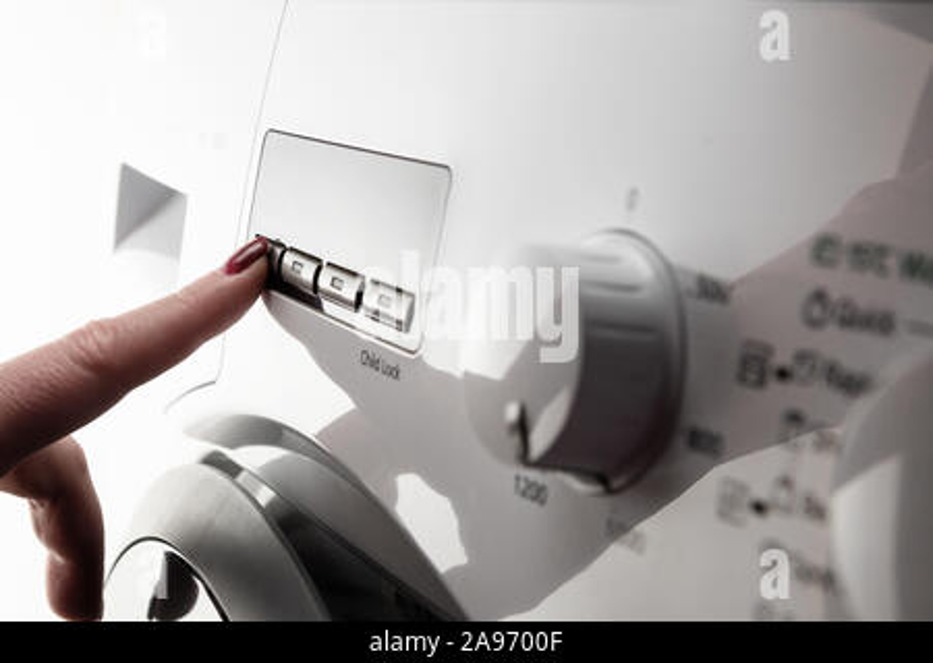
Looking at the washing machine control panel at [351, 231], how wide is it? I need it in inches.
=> about 2.4 in
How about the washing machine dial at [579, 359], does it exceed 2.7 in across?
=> no
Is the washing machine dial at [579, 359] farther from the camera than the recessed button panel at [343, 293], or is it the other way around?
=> the recessed button panel
